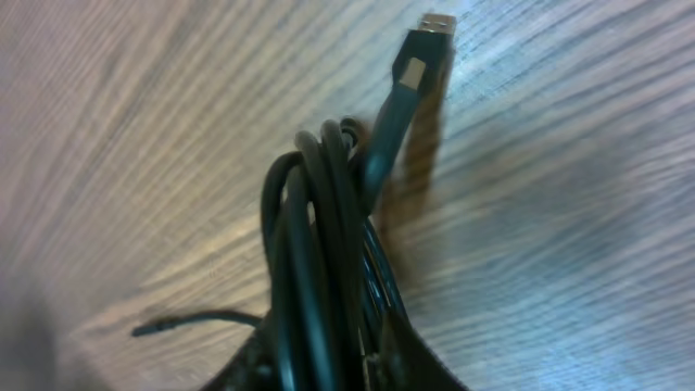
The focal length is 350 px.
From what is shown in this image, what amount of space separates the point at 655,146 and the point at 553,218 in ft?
0.128

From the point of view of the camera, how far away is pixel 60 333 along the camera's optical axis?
264mm

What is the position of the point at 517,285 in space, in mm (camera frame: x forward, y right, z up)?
(140, 69, -36)

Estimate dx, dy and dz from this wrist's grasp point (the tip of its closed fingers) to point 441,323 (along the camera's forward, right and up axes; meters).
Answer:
(0.059, 0.043, -0.022)

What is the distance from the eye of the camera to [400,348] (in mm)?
69

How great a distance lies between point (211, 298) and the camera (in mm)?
201

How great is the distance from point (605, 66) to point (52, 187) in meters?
0.316

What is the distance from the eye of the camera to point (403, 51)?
0.139 m

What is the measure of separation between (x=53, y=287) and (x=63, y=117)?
128mm

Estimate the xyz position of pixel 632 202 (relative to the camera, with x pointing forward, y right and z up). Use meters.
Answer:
(0.121, 0.100, -0.003)

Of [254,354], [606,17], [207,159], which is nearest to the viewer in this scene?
[254,354]

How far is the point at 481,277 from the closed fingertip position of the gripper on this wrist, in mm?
75

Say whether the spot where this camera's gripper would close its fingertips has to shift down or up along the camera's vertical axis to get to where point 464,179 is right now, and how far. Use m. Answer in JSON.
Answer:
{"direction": "up", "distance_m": 0.040}

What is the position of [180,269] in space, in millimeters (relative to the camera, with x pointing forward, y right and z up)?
(207, -96, -45)

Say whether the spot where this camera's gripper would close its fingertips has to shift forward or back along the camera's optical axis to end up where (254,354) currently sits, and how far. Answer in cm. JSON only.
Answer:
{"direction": "back", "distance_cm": 3.0}

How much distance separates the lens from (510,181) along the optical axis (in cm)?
13.5

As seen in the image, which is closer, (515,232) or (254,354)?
(254,354)

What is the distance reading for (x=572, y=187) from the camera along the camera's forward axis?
12.7cm

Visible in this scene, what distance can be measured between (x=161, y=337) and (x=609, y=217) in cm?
24.7

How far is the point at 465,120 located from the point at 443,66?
2.3cm

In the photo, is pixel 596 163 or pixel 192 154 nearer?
pixel 596 163

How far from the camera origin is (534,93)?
0.127 m

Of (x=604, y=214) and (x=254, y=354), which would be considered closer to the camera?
(x=254, y=354)

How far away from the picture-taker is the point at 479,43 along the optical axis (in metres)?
0.131

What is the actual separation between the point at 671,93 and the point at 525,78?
1.72 inches

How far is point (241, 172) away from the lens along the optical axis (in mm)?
180

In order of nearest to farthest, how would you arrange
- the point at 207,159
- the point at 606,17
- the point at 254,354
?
the point at 254,354 < the point at 606,17 < the point at 207,159
